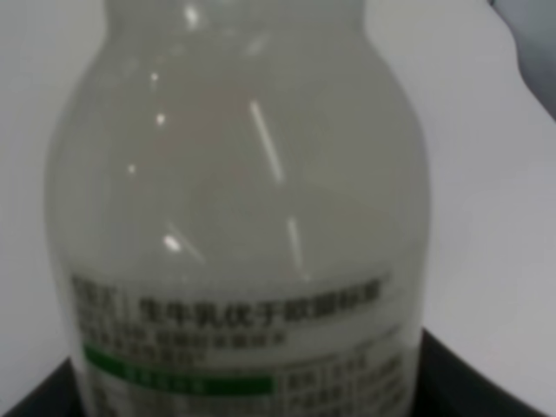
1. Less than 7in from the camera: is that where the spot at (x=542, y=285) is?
No
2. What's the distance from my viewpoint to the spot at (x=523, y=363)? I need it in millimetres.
287mm
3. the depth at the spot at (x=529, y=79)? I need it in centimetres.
33.7cm
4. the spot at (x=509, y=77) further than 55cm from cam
No
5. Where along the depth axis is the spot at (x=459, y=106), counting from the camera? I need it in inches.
12.6in
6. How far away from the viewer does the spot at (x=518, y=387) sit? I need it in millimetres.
283mm
